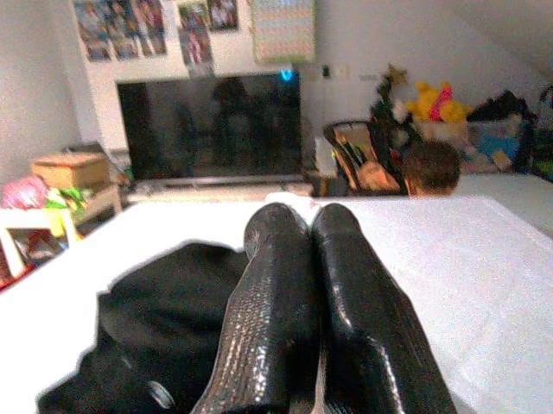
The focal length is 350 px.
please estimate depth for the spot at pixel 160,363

approximately 8.0 in

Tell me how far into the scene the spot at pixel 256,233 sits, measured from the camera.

approximately 3.4 in

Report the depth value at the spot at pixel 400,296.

approximately 2.5 in

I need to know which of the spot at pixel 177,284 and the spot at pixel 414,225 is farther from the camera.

the spot at pixel 414,225

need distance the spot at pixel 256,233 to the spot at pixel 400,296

approximately 1.4 in

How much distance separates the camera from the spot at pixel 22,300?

approximately 16.8 in

